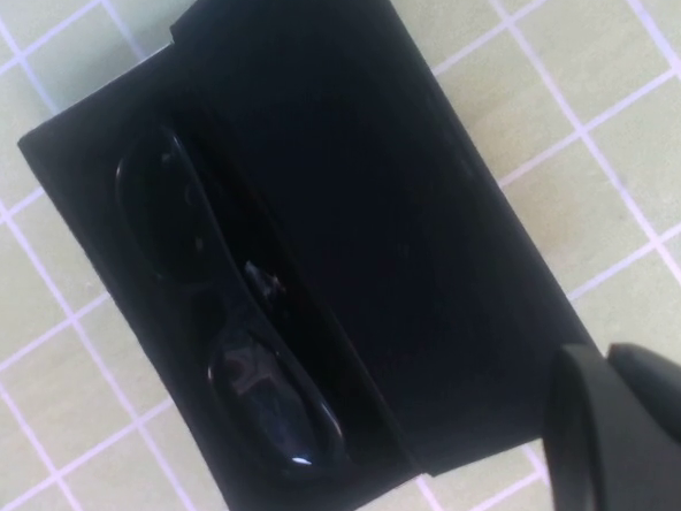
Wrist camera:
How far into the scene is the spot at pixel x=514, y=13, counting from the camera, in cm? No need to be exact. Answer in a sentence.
From the lens, the spot at pixel x=514, y=13 is about 27cm away.
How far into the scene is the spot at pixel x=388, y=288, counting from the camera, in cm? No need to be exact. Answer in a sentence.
From the lens, the spot at pixel x=388, y=288 is about 22cm away.
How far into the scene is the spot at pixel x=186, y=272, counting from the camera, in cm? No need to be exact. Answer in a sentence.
From the lens, the spot at pixel x=186, y=272 is about 24cm away.
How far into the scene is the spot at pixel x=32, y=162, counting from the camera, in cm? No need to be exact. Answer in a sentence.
From the lens, the spot at pixel x=32, y=162 is about 23cm away.
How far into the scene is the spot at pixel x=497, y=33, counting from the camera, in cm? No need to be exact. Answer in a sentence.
From the lens, the spot at pixel x=497, y=33 is about 27cm away.
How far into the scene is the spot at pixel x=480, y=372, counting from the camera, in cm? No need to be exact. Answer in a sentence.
From the lens, the spot at pixel x=480, y=372 is about 21cm away.
